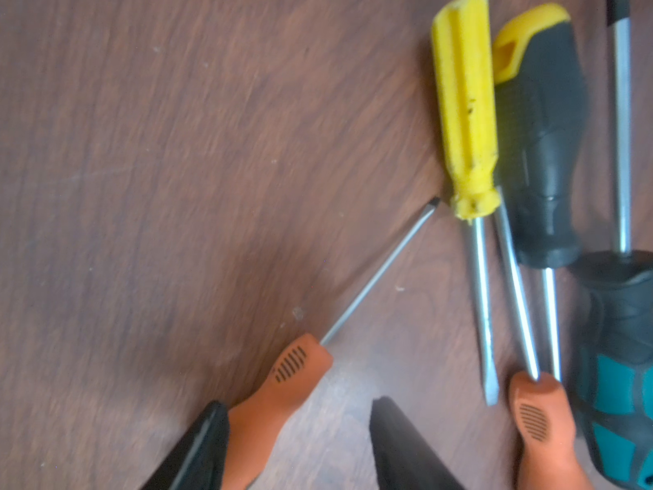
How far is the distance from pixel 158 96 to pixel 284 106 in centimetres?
4.3

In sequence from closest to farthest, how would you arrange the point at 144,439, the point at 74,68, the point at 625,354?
the point at 74,68 → the point at 144,439 → the point at 625,354

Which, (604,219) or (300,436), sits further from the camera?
(604,219)

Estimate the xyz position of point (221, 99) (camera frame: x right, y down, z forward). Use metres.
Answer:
(-0.037, -0.048, 0.095)

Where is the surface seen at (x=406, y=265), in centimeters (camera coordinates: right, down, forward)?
(3.4, 0.9, 12.3)

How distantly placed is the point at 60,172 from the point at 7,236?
2.7cm

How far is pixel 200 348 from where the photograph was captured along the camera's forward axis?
0.104m

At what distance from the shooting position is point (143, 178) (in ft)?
0.300

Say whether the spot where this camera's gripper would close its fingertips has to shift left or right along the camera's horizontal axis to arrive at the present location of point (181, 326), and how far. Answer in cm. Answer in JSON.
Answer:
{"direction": "left", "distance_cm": 4.8}

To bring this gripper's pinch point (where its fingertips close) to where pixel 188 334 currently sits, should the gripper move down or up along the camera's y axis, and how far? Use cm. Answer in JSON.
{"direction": "up", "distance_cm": 2.0}

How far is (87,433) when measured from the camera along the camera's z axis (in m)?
0.098

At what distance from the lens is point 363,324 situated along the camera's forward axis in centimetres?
12.1

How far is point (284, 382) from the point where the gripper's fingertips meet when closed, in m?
0.012

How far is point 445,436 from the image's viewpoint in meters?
0.143

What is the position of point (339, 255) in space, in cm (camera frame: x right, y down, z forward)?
(0.5, 0.4, 11.4)

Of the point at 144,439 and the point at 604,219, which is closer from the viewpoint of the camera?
the point at 144,439

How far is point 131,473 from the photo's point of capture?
10.4 centimetres

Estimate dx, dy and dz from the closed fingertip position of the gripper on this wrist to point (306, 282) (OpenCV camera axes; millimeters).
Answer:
(0, -38, 18)

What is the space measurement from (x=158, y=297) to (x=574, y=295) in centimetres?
19.5

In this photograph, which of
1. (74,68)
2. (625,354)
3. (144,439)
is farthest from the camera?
(625,354)

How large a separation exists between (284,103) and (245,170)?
27 millimetres

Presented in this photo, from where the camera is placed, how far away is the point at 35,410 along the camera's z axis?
0.092 meters

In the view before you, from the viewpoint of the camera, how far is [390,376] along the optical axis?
0.424 feet

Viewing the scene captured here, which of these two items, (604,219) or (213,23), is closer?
(213,23)

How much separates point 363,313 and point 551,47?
108 mm

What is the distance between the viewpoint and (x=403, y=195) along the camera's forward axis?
4.63 inches

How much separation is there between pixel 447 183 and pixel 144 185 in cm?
11.9
